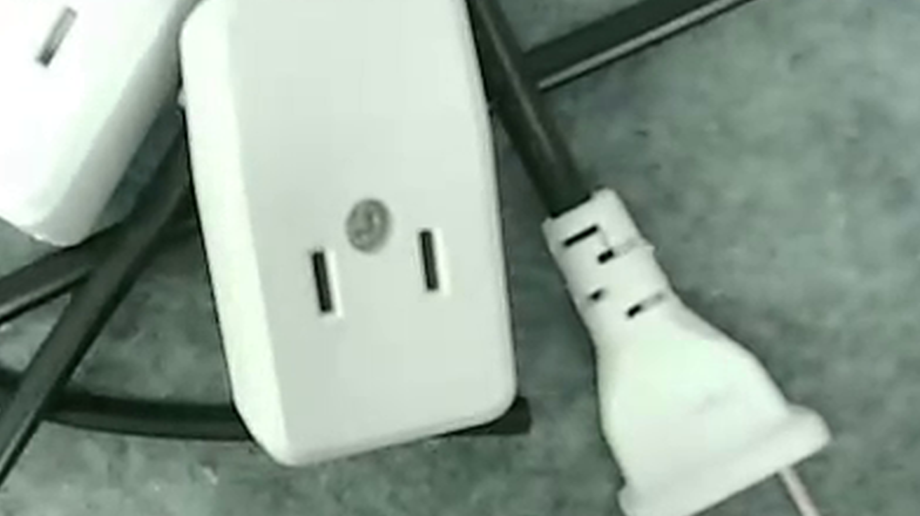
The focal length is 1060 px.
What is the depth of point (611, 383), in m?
0.126
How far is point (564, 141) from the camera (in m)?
0.124
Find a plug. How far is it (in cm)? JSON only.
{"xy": [700, 425], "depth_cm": 12.3}
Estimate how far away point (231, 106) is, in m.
0.105
